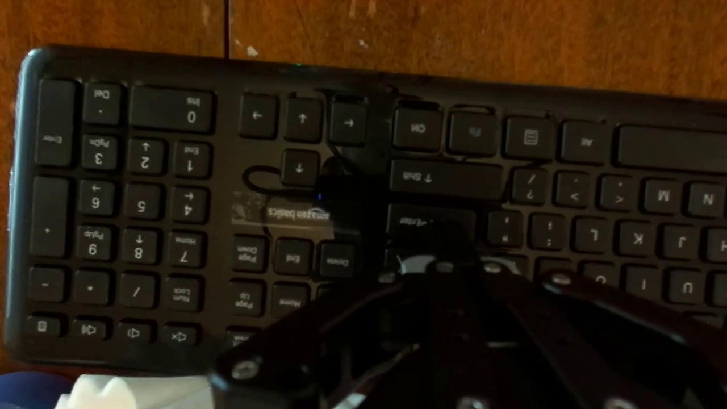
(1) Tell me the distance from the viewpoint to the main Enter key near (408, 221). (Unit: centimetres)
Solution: About 17.6 cm
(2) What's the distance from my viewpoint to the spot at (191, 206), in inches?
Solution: About 6.9 in
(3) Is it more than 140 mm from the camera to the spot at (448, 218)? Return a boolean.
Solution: True
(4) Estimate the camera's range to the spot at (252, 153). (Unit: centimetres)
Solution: About 17.7 cm
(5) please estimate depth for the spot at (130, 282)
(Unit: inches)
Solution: About 7.0 in
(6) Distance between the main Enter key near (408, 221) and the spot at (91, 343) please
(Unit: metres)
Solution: About 0.146 m
